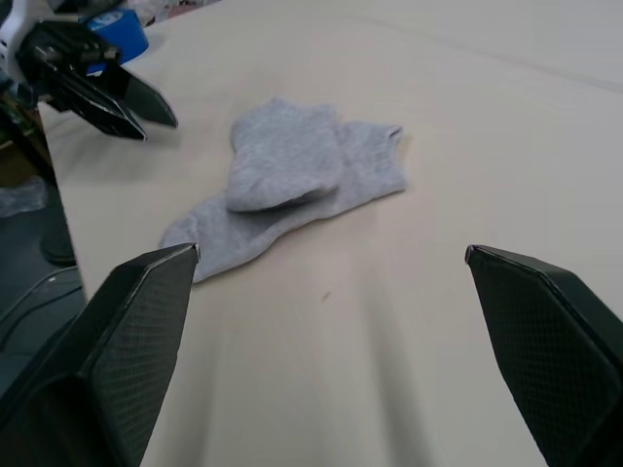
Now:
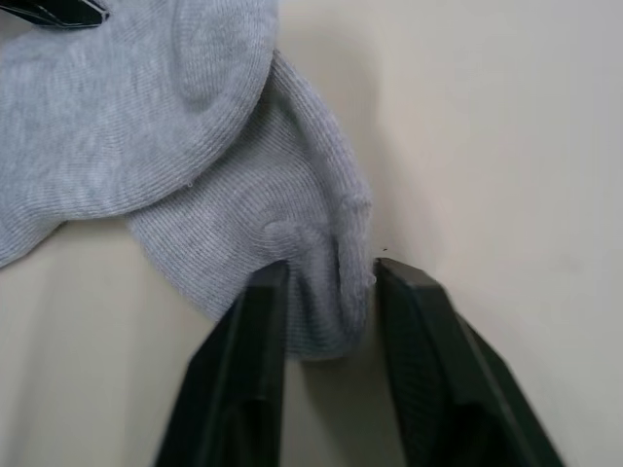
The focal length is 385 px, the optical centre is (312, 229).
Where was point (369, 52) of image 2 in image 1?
[392, 163]
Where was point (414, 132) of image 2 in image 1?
[419, 194]
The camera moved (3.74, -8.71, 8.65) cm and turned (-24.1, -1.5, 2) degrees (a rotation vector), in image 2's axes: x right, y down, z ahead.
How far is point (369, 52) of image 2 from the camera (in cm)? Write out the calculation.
In image 1: (392, 163)
Lens distortion: small
Corrected for the turn = (392, 163) rotated by (24.1, 1.5, -2) degrees = (413, -34)
Disparity in y = -34 − 52 = -86 px
Pixels from centre = -34 − 229 = -263 px
Depth = (focal length × move down − pixels from centre × move ahead) / disparity = (385 × (-8.71) − (-263) × 8.65) / (-86) = (-3353.35 − (-2274.95)) / (-86) = -1078.4 / (-86) = 12.5 cm
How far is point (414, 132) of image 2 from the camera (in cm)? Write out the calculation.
In image 1: (419, 194)
Lens distortion: small
Corrected for the turn = (419, 194) rotated by (24.1, 1.5, -2) degrees = (442, 7)
Disparity in y = 7 − 132 = -125 px
Pixels from centre = 7 − 229 = -222 px
Depth = (focal length × move down − pixels from centre × move ahead) / disparity = (385 × (-8.71) − (-222) × 8.65) / (-125) = (-3353.35 − (-1920.3)) / (-125) = -1433.05 / (-125) = 11.5 cm
